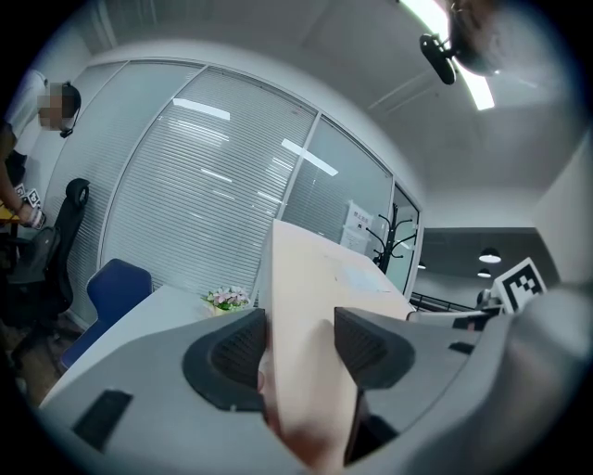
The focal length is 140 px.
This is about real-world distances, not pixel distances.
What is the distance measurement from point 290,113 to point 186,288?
4.653 ft

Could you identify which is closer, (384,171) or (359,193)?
(359,193)

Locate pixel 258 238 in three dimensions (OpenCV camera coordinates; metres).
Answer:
(-0.233, 0.011, 0.827)

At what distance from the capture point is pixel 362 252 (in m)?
1.152

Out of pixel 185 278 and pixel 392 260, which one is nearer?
pixel 185 278

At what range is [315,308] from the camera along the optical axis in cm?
10.6

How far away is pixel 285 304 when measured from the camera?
0.327ft

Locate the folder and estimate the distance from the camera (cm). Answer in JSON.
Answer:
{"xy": [315, 305], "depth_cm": 10.7}

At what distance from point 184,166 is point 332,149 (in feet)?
3.536

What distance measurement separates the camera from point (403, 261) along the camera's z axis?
1.550m

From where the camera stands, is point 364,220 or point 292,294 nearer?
point 292,294

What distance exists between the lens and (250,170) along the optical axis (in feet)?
2.607

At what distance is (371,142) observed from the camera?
1252mm

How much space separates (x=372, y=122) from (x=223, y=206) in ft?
6.196

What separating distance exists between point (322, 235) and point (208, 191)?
802 millimetres

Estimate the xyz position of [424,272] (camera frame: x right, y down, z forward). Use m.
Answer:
(5.151, 1.424, 4.394)

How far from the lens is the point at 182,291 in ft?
2.031

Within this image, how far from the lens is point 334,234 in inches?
41.24
